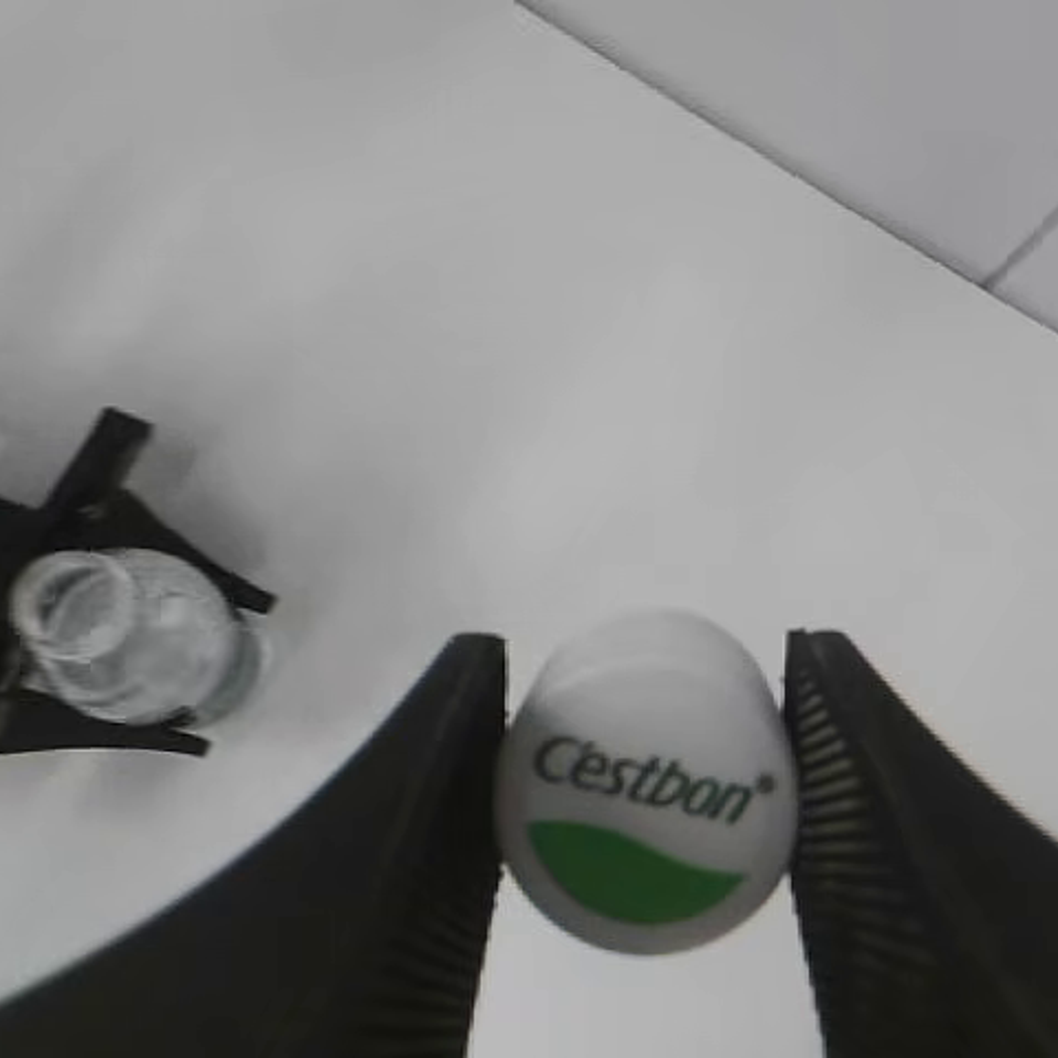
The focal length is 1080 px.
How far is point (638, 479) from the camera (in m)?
0.53
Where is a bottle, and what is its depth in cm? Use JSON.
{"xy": [133, 638], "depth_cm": 35.7}
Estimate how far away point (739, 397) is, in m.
0.56
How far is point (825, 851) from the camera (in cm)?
10.0
